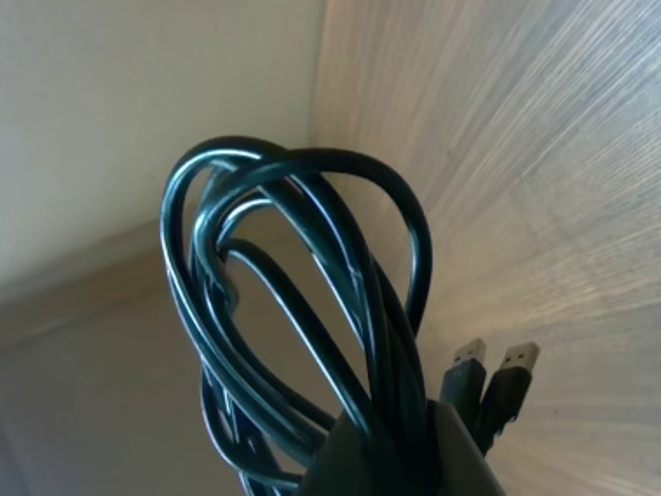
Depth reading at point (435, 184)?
about 52.0 centimeters
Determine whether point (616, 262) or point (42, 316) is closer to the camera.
point (616, 262)
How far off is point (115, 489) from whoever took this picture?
about 90.7 centimeters
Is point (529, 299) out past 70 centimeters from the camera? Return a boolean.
false
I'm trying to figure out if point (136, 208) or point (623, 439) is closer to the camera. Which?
point (623, 439)
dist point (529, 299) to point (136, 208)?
about 62.3 centimeters
